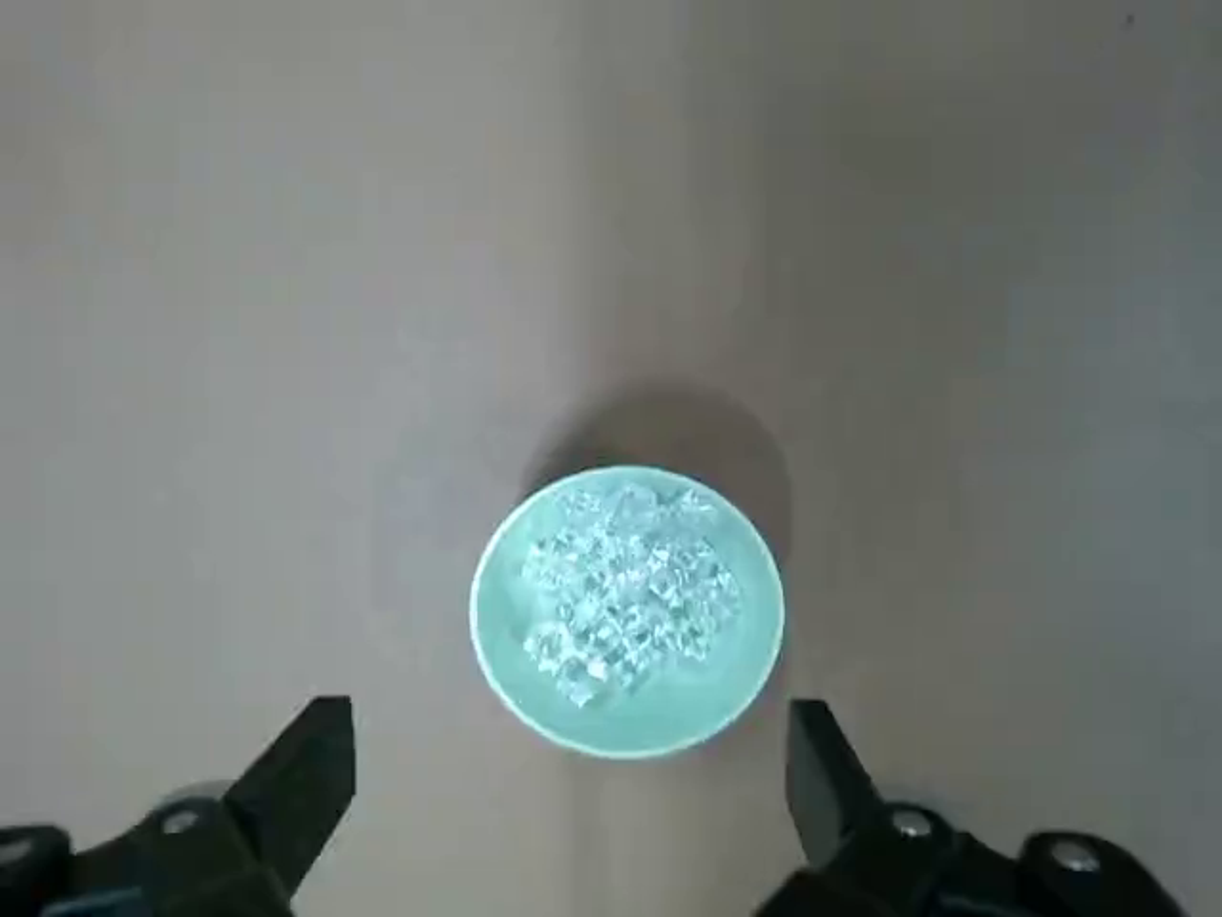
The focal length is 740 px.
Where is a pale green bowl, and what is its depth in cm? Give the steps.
Location: (684, 705)
Edge pixels: (470, 612), (783, 612)
Apparent size = 783 − 470 = 313 px
Real size ≈ 13.5 cm
Depth = focal length × real size / apparent size = 740 × 13.5 / 313 = 31.9 cm
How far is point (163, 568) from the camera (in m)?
0.374
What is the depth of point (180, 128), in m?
0.330
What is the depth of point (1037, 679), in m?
0.379
